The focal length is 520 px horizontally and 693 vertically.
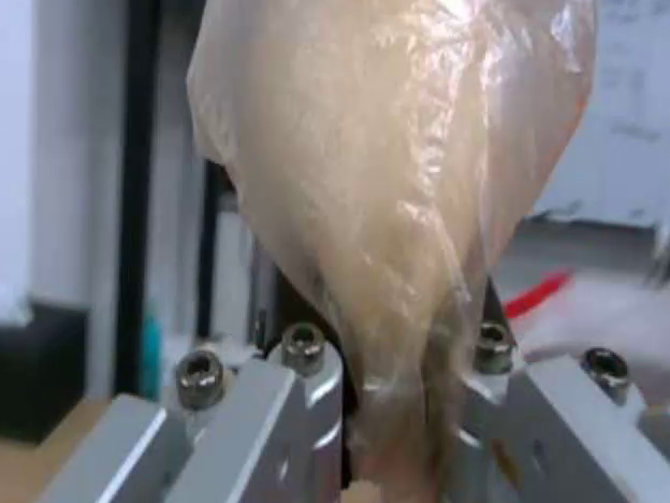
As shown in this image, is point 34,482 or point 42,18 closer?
point 34,482

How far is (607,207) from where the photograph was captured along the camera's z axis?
109.68 inches

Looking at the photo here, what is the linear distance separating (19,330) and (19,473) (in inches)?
4.89

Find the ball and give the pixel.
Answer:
(388, 147)

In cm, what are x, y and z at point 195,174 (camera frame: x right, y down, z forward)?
(-36.5, -15.3, 136.9)

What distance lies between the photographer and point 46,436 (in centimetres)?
63.4

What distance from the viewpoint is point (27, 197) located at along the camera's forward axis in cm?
70.5

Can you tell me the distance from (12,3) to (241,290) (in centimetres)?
131.3

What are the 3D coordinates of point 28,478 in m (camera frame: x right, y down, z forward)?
(-0.330, 0.183, 0.562)

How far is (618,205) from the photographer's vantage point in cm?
278.5

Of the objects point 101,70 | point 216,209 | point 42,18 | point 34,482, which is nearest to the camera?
point 34,482

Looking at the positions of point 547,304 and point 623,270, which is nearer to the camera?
point 547,304

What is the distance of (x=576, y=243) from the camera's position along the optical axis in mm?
2977

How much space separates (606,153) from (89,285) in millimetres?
2635

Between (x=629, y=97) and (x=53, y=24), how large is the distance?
2771 mm

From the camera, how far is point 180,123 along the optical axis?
1.209 m

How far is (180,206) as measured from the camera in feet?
4.230

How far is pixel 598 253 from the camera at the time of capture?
2984 mm
